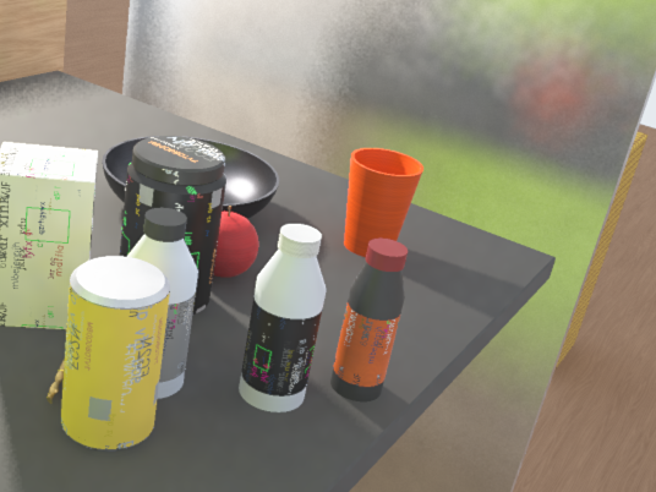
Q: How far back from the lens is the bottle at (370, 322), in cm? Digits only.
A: 70.3
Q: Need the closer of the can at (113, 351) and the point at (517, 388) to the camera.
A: can at (113, 351)
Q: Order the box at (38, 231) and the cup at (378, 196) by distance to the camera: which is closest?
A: box
